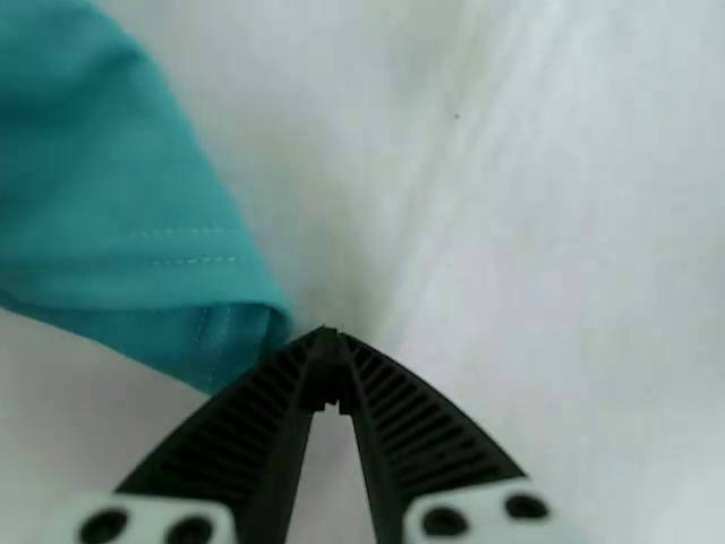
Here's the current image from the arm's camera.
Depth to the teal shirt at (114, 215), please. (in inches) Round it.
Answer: 4
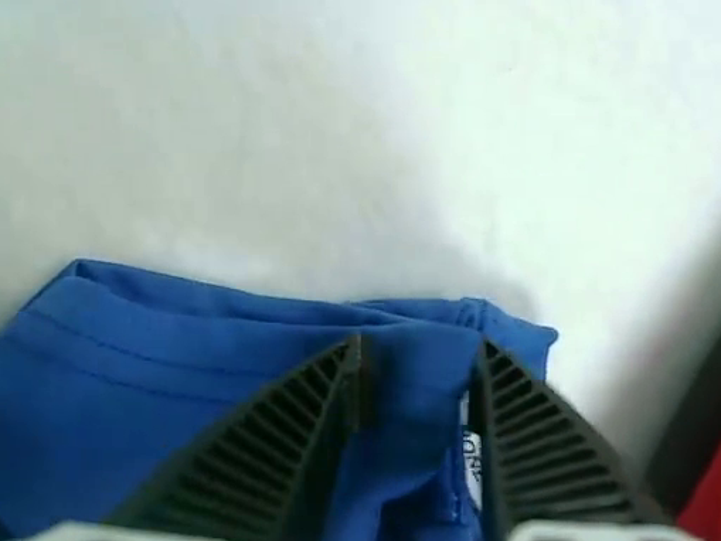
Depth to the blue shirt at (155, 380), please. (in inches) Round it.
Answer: 5
